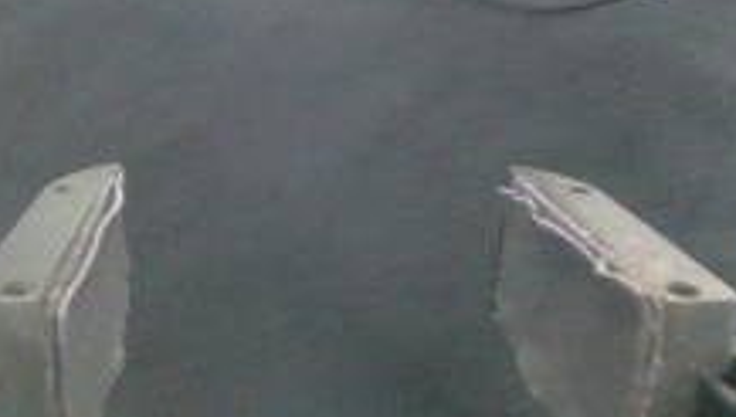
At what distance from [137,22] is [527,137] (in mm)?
105

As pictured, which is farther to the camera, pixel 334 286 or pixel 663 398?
pixel 334 286

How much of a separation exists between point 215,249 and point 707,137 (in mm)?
113

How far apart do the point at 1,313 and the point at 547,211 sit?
2.49 inches

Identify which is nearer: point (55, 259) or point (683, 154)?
point (55, 259)

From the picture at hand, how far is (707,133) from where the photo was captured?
0.179 metres

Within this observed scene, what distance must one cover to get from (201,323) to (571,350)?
0.084 m

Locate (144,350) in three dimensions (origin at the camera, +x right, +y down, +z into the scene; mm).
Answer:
(-45, 29, 145)

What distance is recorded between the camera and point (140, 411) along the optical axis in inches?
5.49

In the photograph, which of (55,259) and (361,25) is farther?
(361,25)

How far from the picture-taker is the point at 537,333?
95mm

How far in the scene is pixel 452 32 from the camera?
193 mm

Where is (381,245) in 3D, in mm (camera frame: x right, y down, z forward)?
(2, 8, 161)

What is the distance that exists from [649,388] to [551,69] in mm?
125

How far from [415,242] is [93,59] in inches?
3.78

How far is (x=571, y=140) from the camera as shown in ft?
0.580

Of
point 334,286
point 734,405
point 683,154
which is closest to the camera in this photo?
point 734,405

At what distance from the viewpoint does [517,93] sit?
0.602ft

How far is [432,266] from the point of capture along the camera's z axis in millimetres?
159

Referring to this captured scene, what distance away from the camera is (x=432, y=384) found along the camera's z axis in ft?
0.479

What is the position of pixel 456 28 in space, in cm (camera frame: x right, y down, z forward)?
(2.2, -4.6, 19.4)

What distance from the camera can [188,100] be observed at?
0.178 metres

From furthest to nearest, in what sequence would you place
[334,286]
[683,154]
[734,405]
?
[683,154], [334,286], [734,405]
